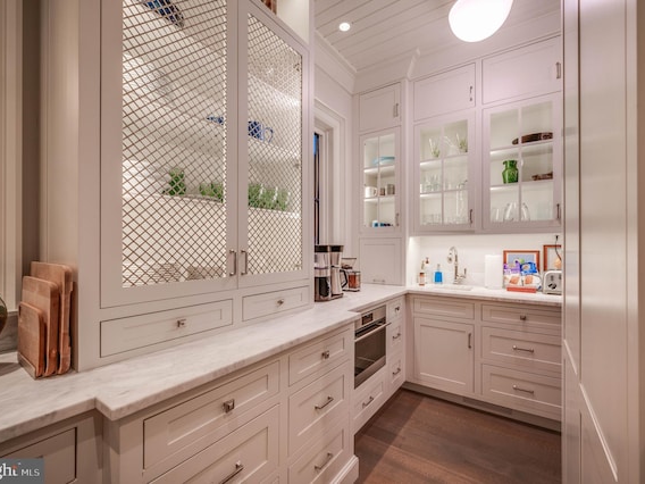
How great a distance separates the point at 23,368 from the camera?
3.22ft

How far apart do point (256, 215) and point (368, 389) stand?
1.48m

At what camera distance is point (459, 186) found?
108 inches

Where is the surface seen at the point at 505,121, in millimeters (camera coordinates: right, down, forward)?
(1607, -1058, 2586)

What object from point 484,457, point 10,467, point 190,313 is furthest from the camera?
point 484,457

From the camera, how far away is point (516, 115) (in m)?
2.53

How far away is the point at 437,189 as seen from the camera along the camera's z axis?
2.84 m

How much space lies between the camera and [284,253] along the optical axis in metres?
1.71

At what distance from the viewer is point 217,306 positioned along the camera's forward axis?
1.33 m

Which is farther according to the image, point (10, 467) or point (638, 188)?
point (10, 467)

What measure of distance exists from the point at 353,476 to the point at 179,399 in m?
1.29

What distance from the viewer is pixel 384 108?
2.99 m

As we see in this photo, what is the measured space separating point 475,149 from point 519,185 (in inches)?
18.9

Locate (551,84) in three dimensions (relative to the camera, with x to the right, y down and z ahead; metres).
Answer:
(1.80, -1.23, 2.31)

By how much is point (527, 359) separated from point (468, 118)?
204cm

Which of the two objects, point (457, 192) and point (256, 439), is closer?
point (256, 439)

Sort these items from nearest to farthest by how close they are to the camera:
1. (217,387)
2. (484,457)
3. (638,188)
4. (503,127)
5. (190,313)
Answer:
(638,188) < (217,387) < (190,313) < (484,457) < (503,127)

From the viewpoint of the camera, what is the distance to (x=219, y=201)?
1362mm

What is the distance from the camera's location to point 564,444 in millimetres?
1220

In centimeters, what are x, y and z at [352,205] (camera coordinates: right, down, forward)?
(32, -39, 317)

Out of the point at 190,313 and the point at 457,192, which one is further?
the point at 457,192

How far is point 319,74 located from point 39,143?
218 cm

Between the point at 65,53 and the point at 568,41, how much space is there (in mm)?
1712
